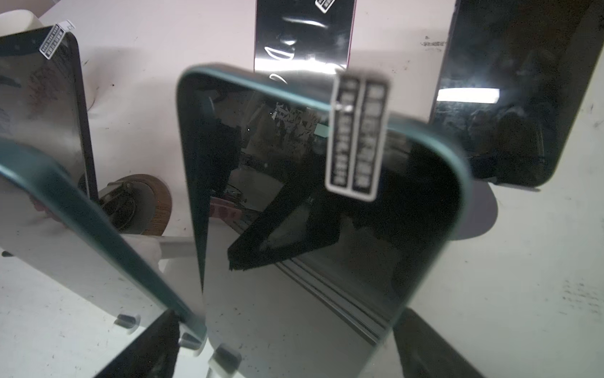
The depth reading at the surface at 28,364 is 18.7cm.
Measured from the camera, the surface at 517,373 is 16.7cm away.
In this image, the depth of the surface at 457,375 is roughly 6.5cm.
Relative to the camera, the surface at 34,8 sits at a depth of 51.1cm.
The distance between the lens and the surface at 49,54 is 15.8cm.
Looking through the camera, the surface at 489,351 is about 17.3cm away.
